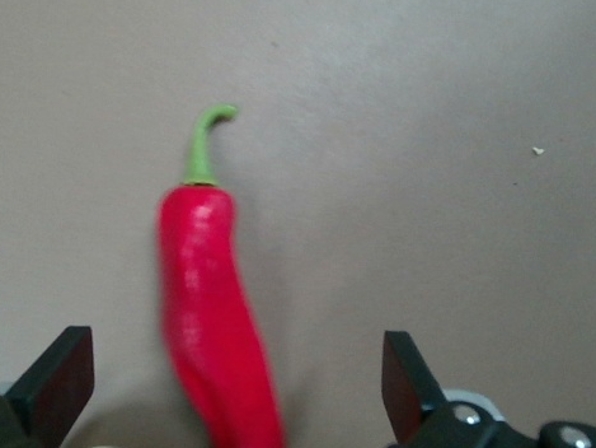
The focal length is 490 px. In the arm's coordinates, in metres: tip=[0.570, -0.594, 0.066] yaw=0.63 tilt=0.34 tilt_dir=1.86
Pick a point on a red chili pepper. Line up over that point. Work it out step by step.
Red chili pepper: at (210, 330)
Going straight down, the gripper lands at: (234, 347)
Error right in the picture ≈ -0.010 m
Error up in the picture ≈ 0.007 m
Picture right, in the arm's axes = (cos(yaw), sin(yaw)) = (cos(0.63), sin(0.63)) = (0.808, 0.589)
Picture up, in the arm's axes = (-sin(yaw), cos(yaw)) = (-0.589, 0.808)
Move = error right * picture right + error up * picture up = -0.010 * (0.808, 0.589) + 0.007 * (-0.589, 0.808) = (-0.012, 0.000) m
Target = tip + move = (0.570, -0.594) + (-0.012, 0.000) = (0.558, -0.594) m
Length of the move = sqrt((-0.012)^2 + 0.000^2) = 0.012 m
Lined up before the move (within 0.02 m)? 0.012 < 0.02, so yes
